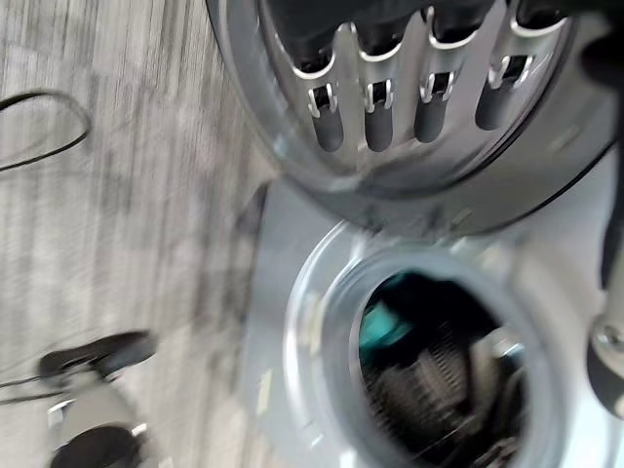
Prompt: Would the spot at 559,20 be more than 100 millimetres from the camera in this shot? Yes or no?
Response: No.

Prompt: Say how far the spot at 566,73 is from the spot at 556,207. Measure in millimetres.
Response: Roughly 125 millimetres in a straight line.

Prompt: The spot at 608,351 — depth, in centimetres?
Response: It's roughly 8.2 centimetres from the lens.

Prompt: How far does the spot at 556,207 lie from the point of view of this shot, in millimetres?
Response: Roughly 232 millimetres.

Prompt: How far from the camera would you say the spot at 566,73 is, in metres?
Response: 0.138 metres, roughly.

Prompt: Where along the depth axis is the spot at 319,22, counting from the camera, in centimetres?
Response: Roughly 4.1 centimetres.

